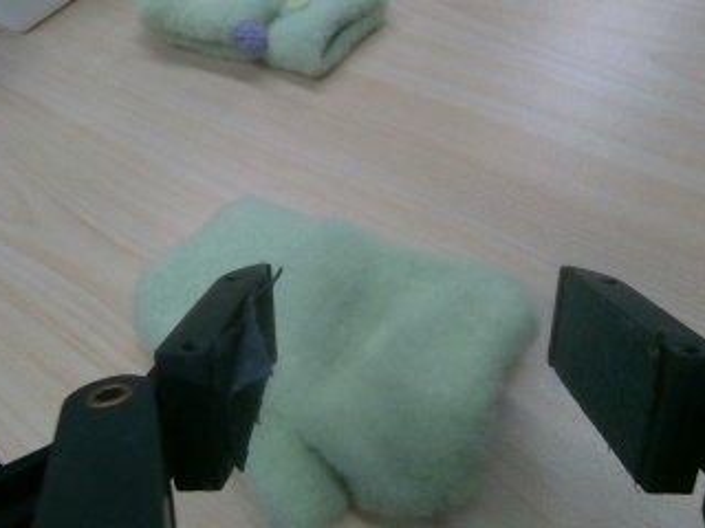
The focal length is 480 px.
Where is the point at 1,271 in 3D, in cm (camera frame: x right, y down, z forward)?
(-13.1, 0.3, 18.2)

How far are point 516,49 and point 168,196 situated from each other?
0.162 meters

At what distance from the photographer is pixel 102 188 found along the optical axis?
198 millimetres

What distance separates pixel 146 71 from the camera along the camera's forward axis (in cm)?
23.5

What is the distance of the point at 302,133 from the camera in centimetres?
19.9

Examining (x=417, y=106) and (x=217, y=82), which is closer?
(x=417, y=106)

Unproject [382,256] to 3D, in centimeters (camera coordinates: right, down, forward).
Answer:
(1.0, -0.3, 15.6)

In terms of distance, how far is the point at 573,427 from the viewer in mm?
128

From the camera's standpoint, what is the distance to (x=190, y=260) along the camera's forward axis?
6.78 inches

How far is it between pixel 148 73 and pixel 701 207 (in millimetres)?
241

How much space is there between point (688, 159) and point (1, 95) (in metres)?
0.305

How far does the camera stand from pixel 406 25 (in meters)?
0.229

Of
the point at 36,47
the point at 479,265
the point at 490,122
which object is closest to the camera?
the point at 479,265

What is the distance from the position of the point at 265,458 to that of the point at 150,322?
62 mm

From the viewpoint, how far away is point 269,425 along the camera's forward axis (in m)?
0.136

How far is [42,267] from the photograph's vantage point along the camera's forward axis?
0.180 m

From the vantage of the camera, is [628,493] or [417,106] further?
[417,106]

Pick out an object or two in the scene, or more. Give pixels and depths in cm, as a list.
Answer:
- pale green cloth (366, 372): 13.3 cm
